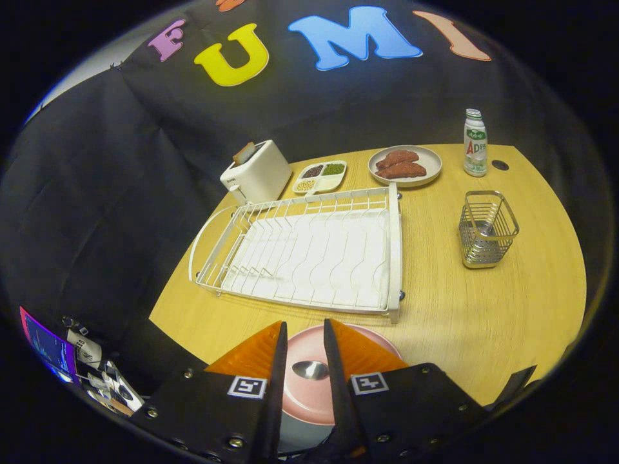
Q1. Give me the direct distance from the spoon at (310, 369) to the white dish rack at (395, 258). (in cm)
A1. 21.9

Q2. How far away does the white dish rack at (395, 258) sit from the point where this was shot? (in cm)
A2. 21.9

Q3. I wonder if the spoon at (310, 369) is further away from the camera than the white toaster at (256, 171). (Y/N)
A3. N

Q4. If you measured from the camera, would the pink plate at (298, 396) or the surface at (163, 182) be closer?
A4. pink plate at (298, 396)

